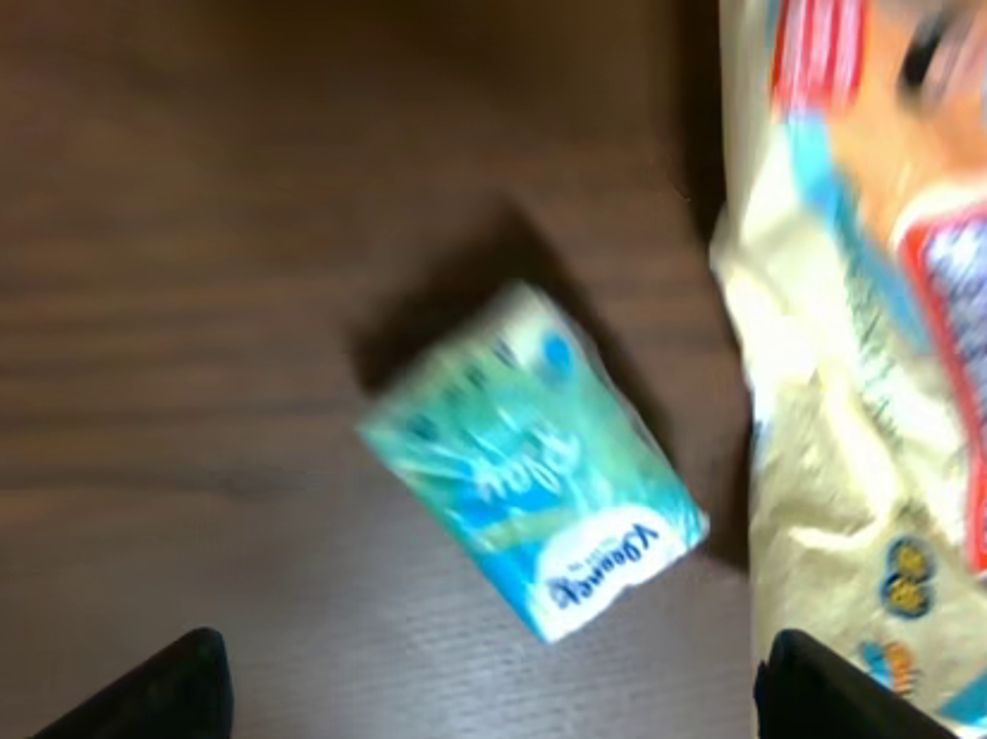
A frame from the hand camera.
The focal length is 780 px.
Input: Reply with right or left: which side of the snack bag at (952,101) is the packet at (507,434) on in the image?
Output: left
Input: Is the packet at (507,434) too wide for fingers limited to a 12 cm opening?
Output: Nope
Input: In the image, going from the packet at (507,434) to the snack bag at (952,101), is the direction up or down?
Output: up
